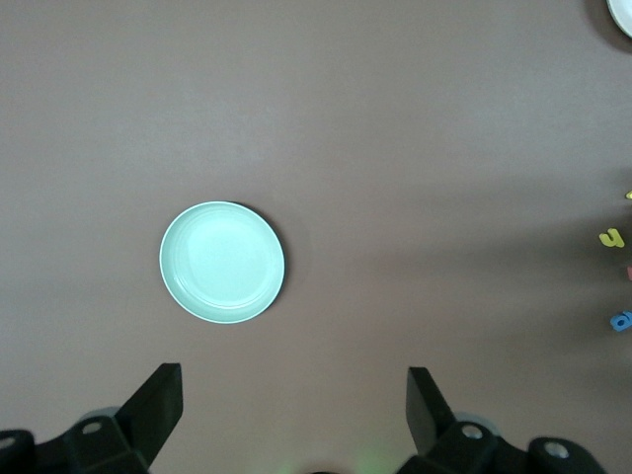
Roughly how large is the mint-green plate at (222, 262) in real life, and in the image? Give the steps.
Actual size ≈ 20.0 cm
Edge pixels: (177, 217), (267, 307)
Apparent size = √((267 - 177)² + (307 - 217)²) = 127 px
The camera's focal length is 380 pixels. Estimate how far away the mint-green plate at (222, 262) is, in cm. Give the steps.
Distance from the camera = focal length · actual size / apparent size = 380 · 20.0 / 127 = 59.8 cm
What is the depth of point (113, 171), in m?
0.605
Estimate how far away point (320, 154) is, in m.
0.586
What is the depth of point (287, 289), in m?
0.633
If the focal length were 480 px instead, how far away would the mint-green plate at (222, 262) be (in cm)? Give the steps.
Distance from the camera = focal length · actual size / apparent size = 480 · 20.0 / 127 = 75.6 cm
